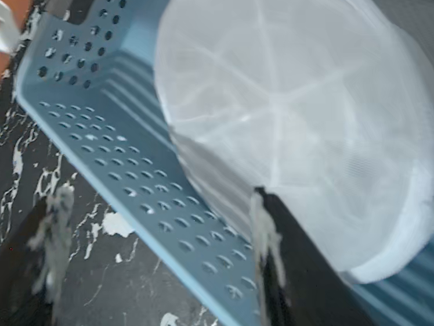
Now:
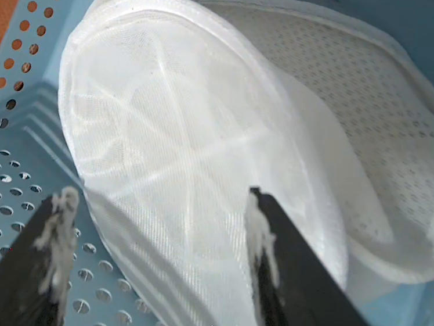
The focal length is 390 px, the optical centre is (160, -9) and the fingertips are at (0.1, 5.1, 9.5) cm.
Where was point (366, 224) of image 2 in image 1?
out of view
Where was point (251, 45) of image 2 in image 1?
out of view
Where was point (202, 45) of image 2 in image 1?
out of view
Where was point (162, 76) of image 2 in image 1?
[260, 26]
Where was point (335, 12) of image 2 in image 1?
out of view
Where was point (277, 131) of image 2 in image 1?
[376, 62]
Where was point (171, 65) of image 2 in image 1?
[270, 15]
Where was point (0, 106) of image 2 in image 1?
[85, 68]
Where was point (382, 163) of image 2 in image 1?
out of view
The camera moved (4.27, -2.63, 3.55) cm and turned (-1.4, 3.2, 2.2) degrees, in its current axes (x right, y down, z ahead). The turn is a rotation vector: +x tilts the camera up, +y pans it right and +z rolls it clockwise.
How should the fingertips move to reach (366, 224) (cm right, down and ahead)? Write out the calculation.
In image 1: out of view, so can't triangulate
Depth ~ 13.2 cm
Right of the camera ~ 7.0 cm
Down from the camera ~ 7.4 cm
From the fingertips = (right, down, depth) - fingertips = (7.0, 7.4, 13.2) - (0.1, 5.1, 9.5) = (6.9, 2.3, 3.7) cm
Between the fingers? no
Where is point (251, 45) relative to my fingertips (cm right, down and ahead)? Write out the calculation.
In image 1: out of view, so can't triangulate
Depth ~ 13.8 cm
Right of the camera = (x - centre x) * depth / focal length = (251 - 160) * 13.8 / 390 = 3.2 cm
Down from the camera = (y - centre y) * depth / focal length = (45 - (-9)) * 13.8 / 390 = 1.9 cm
From the fingertips = (right, down, depth) - fingertips = (3.2, 1.9, 13.8) - (0.1, 5.1, 9.5) = (3.1, -3.2, 4.3) cm
Between the fingers? no
